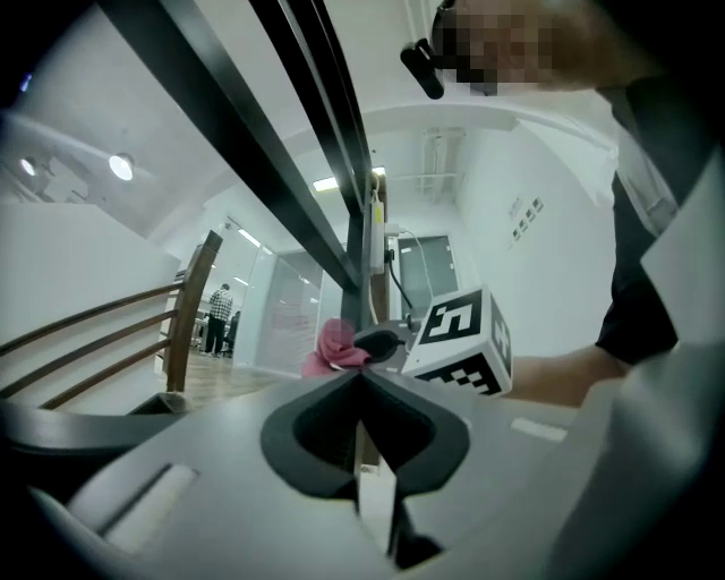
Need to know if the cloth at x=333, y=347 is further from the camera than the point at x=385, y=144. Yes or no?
no
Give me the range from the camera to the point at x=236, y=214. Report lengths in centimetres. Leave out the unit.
230.8
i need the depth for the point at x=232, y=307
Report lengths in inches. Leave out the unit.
136.3
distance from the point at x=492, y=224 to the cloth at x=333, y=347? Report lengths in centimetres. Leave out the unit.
220.6
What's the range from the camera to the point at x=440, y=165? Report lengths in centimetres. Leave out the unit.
219.5
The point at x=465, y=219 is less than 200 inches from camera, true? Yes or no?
yes
